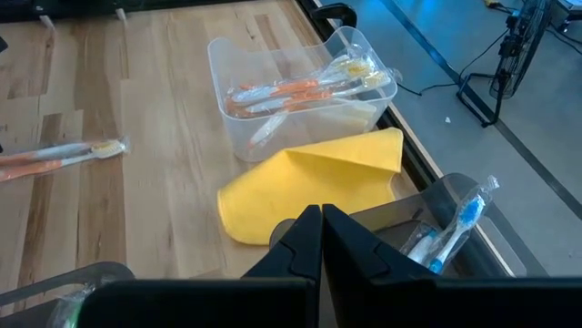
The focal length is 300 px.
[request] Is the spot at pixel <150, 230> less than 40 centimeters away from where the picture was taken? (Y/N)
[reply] Y
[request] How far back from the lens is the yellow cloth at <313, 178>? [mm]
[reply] approximately 327 millimeters
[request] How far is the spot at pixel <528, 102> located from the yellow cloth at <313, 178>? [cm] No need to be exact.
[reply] approximately 219 centimeters
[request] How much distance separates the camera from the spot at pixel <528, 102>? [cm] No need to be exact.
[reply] approximately 188 centimeters
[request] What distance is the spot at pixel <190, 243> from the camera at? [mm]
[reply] approximately 290 millimeters
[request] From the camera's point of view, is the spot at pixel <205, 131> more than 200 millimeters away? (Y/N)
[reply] Y
